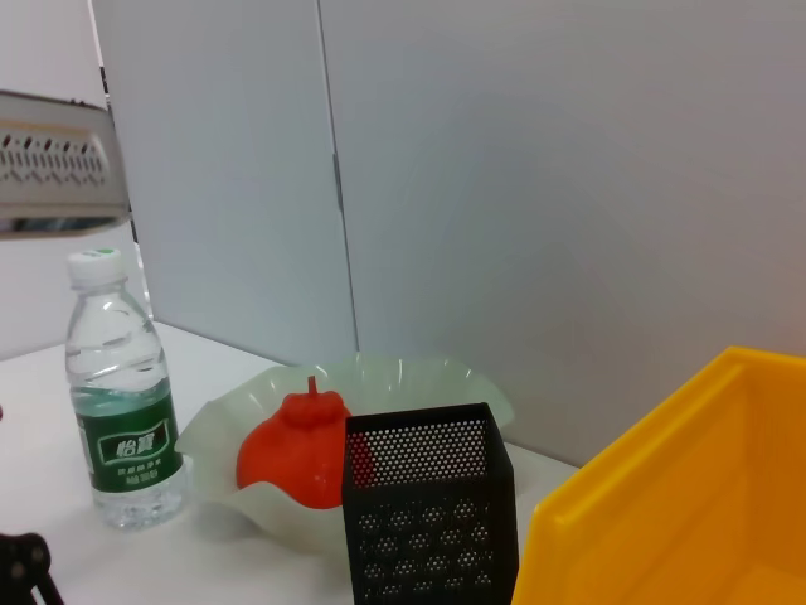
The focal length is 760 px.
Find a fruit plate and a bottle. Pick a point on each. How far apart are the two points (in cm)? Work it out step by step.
Fruit plate: pixel (375, 385), depth: about 59.2 cm
Bottle: pixel (116, 366), depth: about 47.0 cm
Offset in the image plane: about 15.5 cm
Depth offset = 59.2 - 47.0 = 12.2 cm
Total distance = sqrt(offset in the image plane^2 + depth offset^2) = sqrt(15.5^2 + 12.2^2) = 19.7 cm
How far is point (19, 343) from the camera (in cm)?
86.6
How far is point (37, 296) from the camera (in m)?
0.869
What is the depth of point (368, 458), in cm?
37.5
